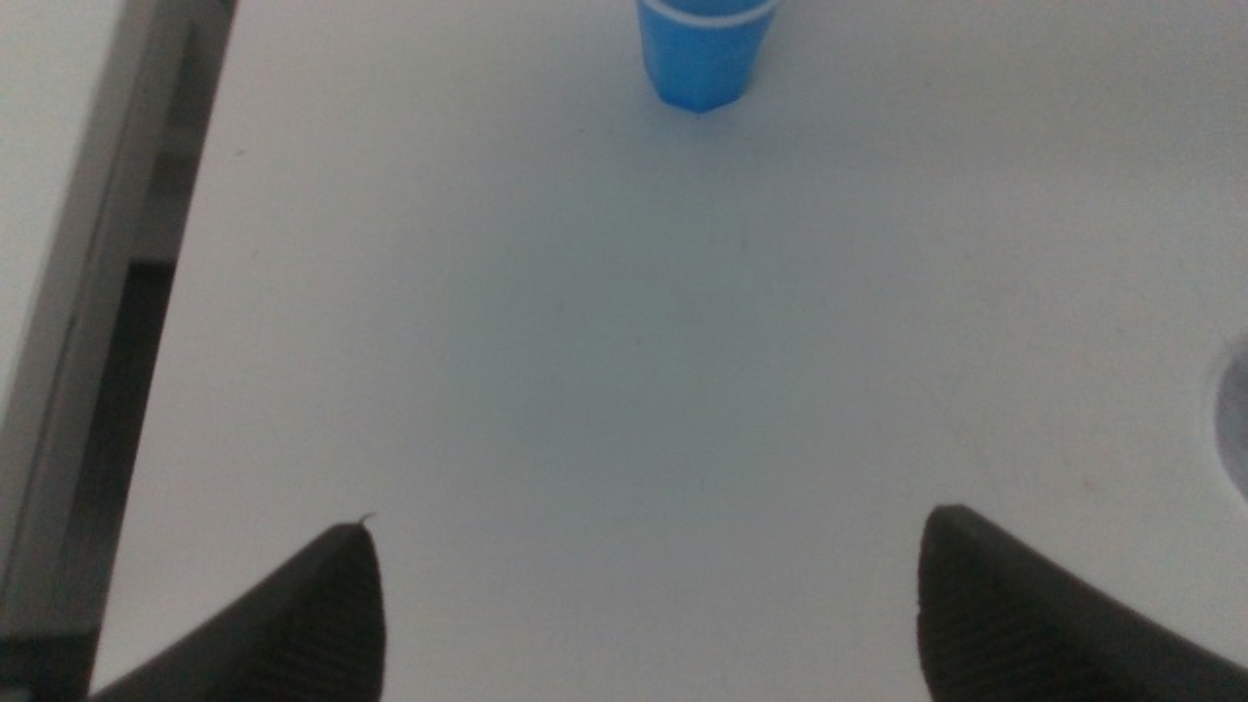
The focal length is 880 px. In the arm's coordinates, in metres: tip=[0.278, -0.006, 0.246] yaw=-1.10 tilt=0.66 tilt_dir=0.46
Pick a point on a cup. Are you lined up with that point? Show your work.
Cup: pixel (704, 47)
Spot straight below the gripper: (647, 594)
Error right in the picture: about 0.033 m
Error up in the picture: about 0.206 m
Picture right, in the arm's axes = (cos(yaw), sin(yaw)) = (cos(-1.10), sin(-1.10)) = (0.454, -0.891)
Picture up, in the arm's axes = (-sin(yaw), cos(yaw)) = (0.891, 0.454)
Move = error right * picture right + error up * picture up = 0.033 * (0.454, -0.891) + 0.206 * (0.891, 0.454) = (0.199, 0.064) m
Target = tip + move = (0.278, -0.006) + (0.199, 0.064) = (0.477, 0.058) m
Distance to move = sqrt(0.199^2 + 0.064^2) = 0.209 m
Lined up (within 0.02 m)? 0.209 >= 0.02, so no
